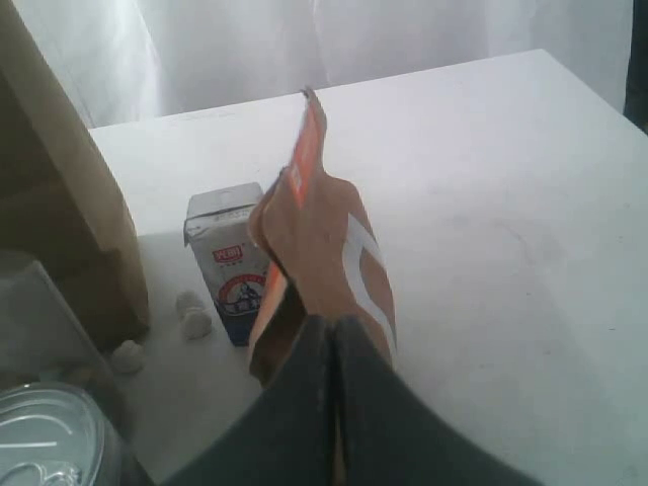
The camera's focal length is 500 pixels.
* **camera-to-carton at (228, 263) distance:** 304 millimeters
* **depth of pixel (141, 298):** 382 millimeters
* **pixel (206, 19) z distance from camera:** 735 millimeters
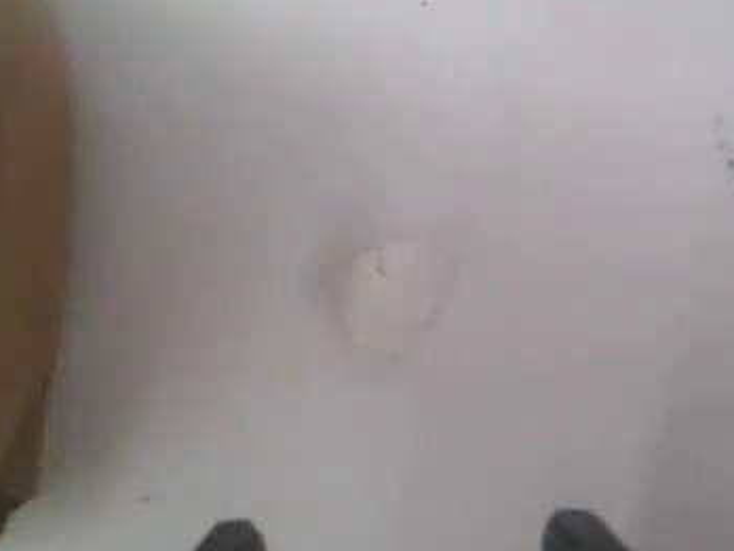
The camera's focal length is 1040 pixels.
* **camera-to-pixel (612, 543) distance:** 103 millimeters
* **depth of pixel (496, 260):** 222 millimeters
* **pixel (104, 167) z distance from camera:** 237 millimeters
